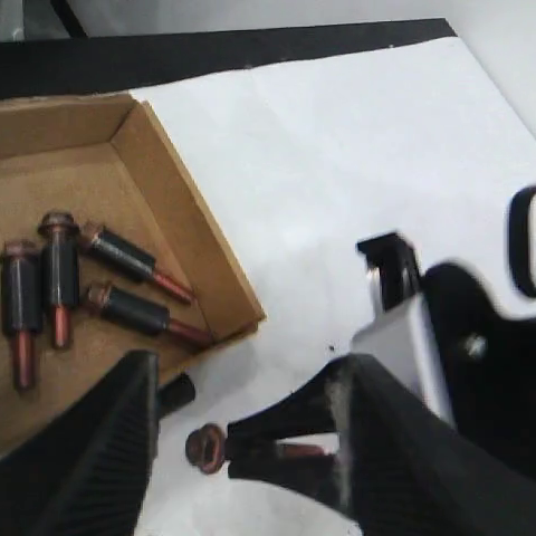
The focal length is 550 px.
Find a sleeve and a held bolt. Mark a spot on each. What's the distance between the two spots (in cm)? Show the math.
Sleeve: pixel (178, 391), depth ~ 28.2 cm
Held bolt: pixel (204, 448), depth ~ 22.9 cm
Offset across the image ~ 2.0 cm
Depth offset = 28.2 - 22.9 = 5.3 cm
Total distance = sqrt(offset across the image**2 + depth offset**2) = sqrt(2.0**2 + 5.3**2) = 5.7 cm
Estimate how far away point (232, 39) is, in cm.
46.3
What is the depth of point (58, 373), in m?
0.270
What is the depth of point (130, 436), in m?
0.100
